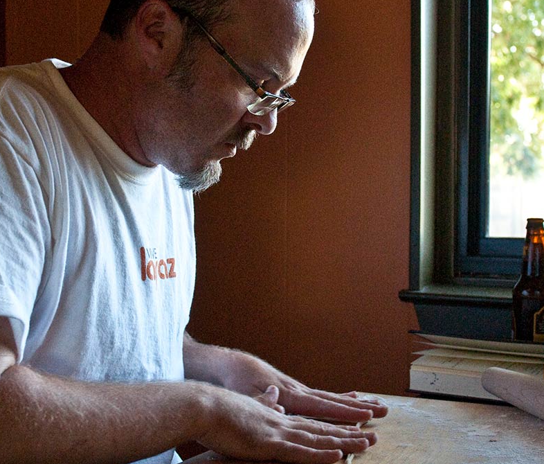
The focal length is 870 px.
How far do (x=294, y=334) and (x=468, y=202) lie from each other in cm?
50

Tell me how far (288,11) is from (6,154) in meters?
0.50

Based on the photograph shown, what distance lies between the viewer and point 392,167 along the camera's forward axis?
1.91 metres

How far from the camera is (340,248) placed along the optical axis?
6.43 ft

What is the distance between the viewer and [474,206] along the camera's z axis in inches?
79.2

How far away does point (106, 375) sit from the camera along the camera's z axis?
1286 mm

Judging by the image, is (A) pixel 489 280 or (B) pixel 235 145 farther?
(A) pixel 489 280

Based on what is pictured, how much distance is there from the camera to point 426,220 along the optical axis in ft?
6.33

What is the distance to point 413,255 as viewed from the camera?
187 centimetres

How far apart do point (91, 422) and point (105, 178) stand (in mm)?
431

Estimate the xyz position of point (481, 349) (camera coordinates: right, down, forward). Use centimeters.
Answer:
(40, 23, 170)

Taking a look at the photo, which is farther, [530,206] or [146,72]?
[530,206]

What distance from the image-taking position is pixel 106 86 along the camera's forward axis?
135 cm

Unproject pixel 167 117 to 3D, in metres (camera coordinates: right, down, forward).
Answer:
(-0.16, -0.18, 1.35)

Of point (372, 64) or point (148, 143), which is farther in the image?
point (372, 64)

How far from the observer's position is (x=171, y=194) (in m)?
1.53

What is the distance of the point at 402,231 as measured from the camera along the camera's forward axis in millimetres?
1900

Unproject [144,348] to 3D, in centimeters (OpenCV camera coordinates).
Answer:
(-20, 18, 136)

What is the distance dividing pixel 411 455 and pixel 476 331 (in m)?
0.72

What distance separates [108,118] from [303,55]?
329 millimetres

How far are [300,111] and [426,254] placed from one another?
1.40 feet
